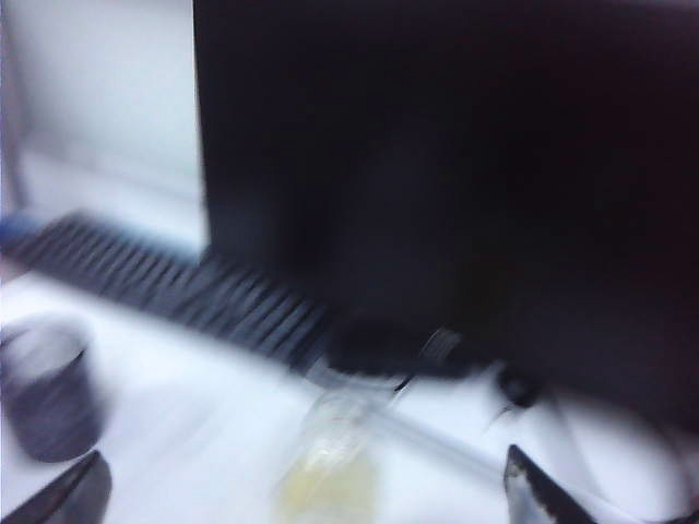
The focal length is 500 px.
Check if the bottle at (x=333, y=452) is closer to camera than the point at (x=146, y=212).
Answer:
yes
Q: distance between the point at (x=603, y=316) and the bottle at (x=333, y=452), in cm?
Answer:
approx. 25 cm
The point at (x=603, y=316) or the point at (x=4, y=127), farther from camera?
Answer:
the point at (x=4, y=127)
